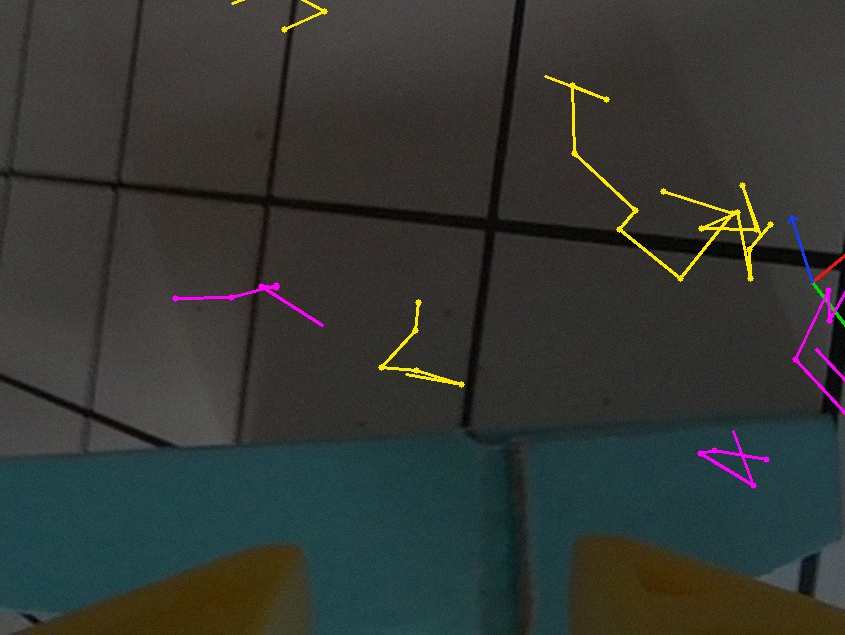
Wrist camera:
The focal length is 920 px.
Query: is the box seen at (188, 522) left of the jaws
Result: yes
